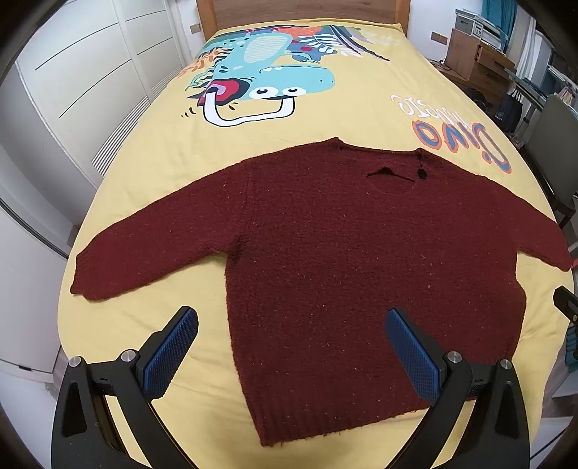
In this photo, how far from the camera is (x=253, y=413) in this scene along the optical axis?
0.22 metres

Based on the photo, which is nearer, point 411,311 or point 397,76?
point 411,311

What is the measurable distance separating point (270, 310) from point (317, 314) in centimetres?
6.0

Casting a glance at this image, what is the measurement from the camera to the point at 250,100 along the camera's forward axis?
1.652 ft

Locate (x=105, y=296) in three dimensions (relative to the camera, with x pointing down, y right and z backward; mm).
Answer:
(98, -343, -298)

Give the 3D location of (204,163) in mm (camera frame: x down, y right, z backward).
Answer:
(-158, -170, -397)

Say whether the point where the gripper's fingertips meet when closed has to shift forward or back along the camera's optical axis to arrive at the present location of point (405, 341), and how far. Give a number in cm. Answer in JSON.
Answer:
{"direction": "back", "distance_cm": 4.7}

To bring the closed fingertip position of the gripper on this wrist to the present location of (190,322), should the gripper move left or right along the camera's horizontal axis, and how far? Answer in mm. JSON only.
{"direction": "left", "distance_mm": 51}

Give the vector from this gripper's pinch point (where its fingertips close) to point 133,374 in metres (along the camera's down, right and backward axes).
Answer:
(0.012, -0.056, 0.077)

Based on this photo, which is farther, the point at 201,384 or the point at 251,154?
the point at 251,154

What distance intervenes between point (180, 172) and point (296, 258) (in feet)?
0.99

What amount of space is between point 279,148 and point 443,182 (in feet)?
1.05

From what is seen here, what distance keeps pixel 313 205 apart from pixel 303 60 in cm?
76.8

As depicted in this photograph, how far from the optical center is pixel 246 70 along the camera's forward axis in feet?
2.09

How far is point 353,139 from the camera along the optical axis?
0.39m

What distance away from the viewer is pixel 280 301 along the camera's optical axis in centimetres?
27.7

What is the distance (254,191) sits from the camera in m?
0.34

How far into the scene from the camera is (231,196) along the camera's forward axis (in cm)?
34.2

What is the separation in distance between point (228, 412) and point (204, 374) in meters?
0.06

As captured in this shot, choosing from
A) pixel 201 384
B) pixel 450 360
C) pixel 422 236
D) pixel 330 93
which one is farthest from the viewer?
pixel 330 93

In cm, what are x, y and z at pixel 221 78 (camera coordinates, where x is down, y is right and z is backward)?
(-57.9, -24.3, -59.3)

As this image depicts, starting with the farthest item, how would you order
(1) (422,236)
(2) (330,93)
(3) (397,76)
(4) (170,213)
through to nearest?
(3) (397,76), (2) (330,93), (4) (170,213), (1) (422,236)

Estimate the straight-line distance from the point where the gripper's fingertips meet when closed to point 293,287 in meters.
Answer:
0.15

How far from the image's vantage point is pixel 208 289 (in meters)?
0.29

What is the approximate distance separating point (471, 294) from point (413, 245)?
12.7 centimetres

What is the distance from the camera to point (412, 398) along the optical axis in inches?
7.99

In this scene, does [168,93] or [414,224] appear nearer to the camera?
[414,224]
